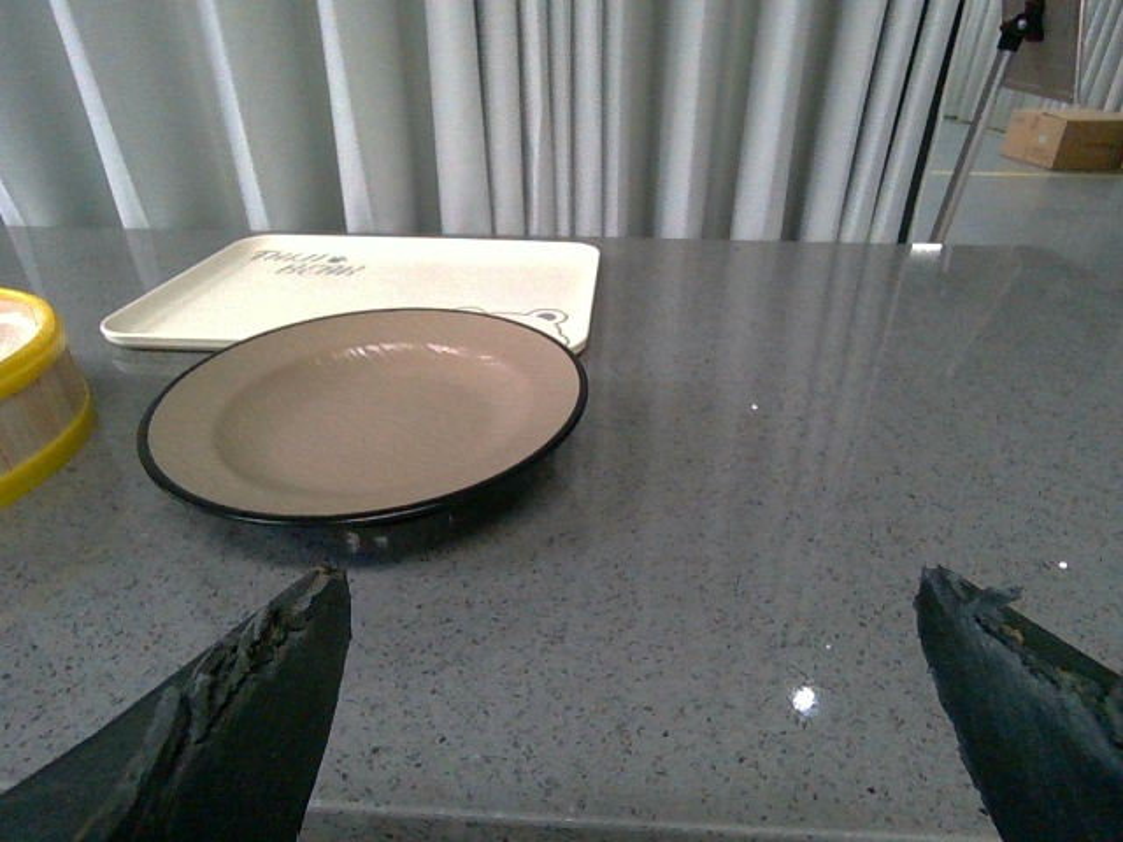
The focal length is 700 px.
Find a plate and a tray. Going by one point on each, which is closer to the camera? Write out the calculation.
Plate: at (372, 416), depth ≈ 39.5 cm
Tray: at (267, 281), depth ≈ 65.3 cm
Compare the depths: 39.5 < 65.3
Closer: plate
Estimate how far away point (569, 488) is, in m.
0.38
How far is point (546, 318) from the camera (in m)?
0.58
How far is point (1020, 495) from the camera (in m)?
0.37
